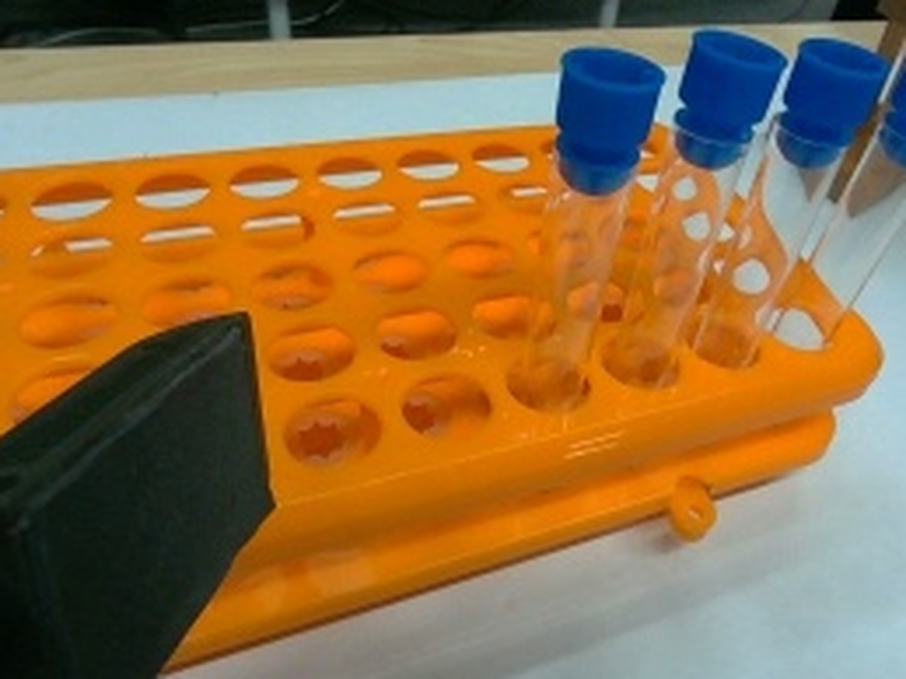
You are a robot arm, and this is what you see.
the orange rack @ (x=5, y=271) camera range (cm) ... 16.5
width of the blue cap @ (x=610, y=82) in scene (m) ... 0.014
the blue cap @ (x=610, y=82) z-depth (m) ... 0.120
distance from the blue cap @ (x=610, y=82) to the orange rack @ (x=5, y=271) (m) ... 0.140
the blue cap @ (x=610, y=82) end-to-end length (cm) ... 2.3
